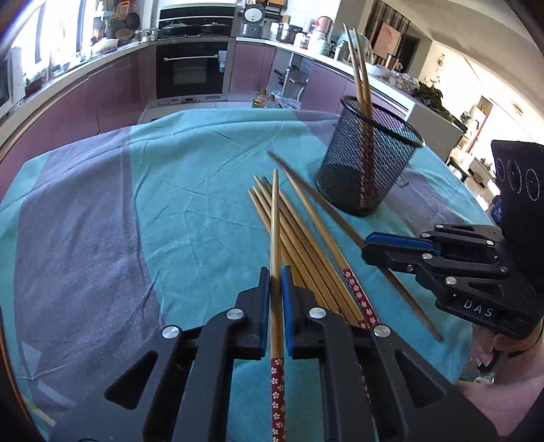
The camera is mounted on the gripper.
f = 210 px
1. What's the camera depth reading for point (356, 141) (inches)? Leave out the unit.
5.5
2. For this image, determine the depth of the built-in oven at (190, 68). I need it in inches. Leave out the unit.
65.7
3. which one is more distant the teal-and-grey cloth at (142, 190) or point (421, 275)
teal-and-grey cloth at (142, 190)
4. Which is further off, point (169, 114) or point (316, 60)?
point (169, 114)
